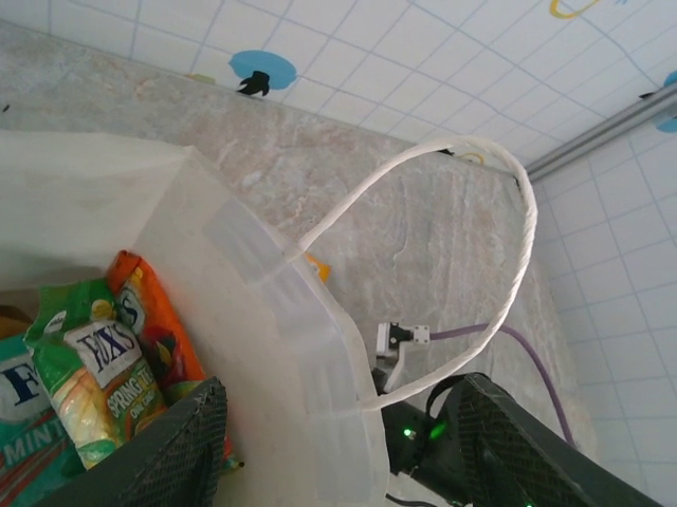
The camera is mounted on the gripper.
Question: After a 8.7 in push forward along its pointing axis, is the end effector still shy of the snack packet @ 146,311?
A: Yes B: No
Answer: B

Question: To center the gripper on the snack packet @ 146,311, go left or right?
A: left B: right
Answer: A

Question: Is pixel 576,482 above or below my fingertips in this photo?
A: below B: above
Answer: A

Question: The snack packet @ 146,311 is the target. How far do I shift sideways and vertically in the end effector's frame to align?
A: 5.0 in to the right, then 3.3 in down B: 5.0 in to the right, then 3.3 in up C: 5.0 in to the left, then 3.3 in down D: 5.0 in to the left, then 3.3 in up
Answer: C

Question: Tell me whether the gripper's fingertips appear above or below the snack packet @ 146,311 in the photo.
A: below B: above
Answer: A

